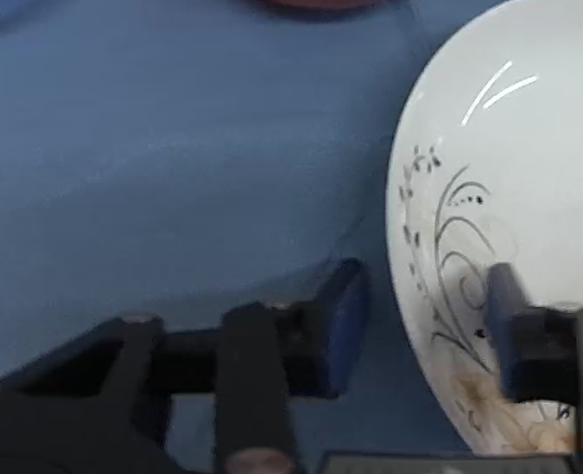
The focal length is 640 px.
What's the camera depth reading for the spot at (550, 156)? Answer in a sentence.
That's 18.1 centimeters.
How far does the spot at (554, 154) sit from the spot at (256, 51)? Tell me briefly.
Just about 9.9 centimeters.
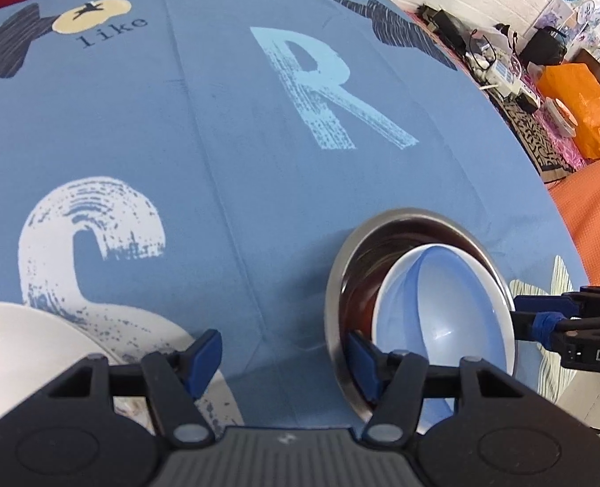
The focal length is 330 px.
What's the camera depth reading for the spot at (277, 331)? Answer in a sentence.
That's 18.9 centimeters.
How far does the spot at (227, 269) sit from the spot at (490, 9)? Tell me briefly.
Just about 123.6 centimeters.
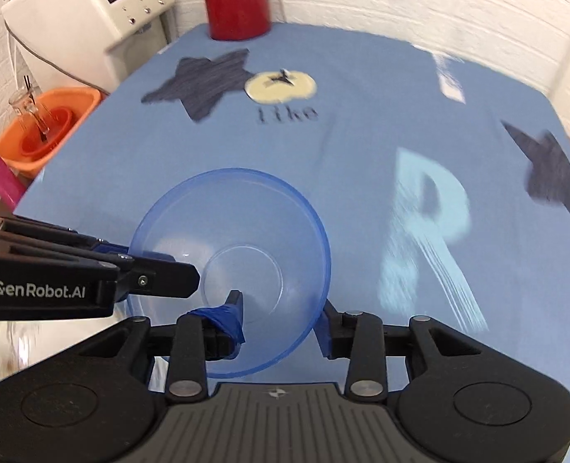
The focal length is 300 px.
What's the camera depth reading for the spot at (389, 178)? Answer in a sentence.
That's 33.8 centimeters.
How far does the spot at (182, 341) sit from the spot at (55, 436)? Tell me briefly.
Just about 4.7 centimeters.
